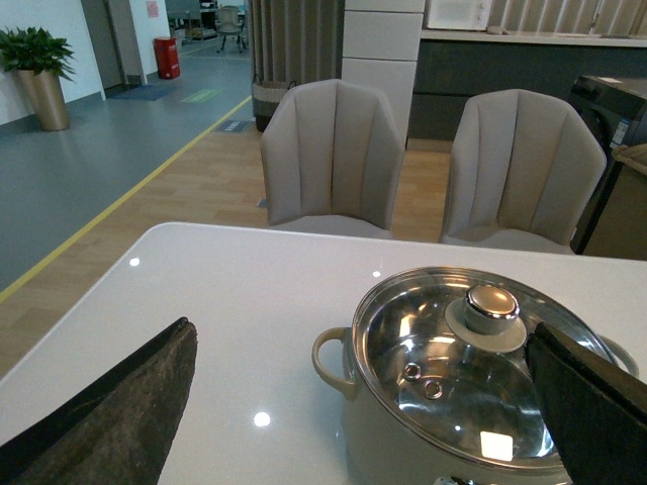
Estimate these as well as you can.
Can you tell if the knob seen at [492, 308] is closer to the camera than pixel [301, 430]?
Yep
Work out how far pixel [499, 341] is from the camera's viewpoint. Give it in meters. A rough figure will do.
0.34 meters
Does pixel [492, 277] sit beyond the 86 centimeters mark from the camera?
Nope
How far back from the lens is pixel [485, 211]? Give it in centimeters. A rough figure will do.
145 centimeters
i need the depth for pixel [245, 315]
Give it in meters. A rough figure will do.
0.63 meters
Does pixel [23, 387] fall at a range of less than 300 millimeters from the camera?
Nope
